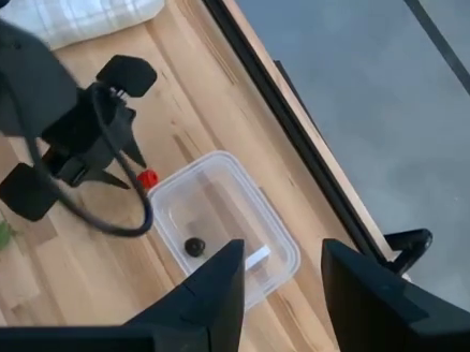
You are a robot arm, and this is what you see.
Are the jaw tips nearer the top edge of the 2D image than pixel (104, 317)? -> yes
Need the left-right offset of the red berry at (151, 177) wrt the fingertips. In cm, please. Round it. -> 14 cm to the left
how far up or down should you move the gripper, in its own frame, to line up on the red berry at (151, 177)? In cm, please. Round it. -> 8 cm down
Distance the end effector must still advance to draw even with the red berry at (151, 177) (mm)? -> 339 mm
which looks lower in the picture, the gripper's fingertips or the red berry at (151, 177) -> the gripper's fingertips
